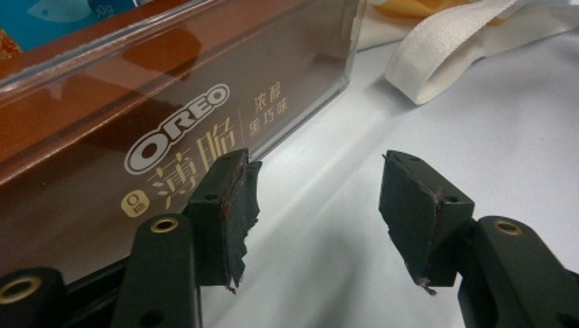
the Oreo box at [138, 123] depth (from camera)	0.082 m
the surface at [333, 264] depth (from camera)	0.117 m
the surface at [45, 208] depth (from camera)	0.073 m
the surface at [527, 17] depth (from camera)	0.210 m
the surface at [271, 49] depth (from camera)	0.110 m
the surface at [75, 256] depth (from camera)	0.088 m
